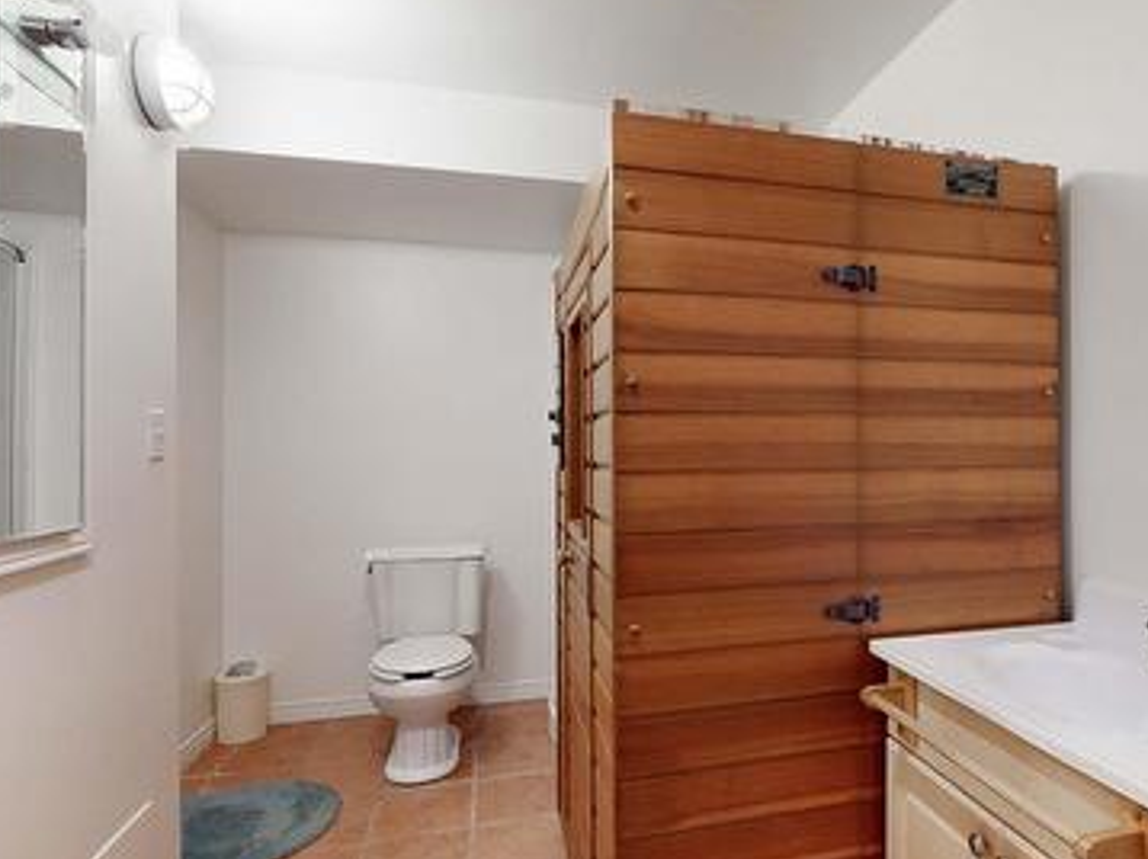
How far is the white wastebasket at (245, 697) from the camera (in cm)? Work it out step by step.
Endpoints: (242, 659), (242, 744)
Actual size ≈ 36.1 cm
Size in the image = 744 − 659 = 85 px
Focal length ≈ 650 px
Depth = focal length × actual size / size in the image = 650 × 36.1 / 85 = 276.1 cm
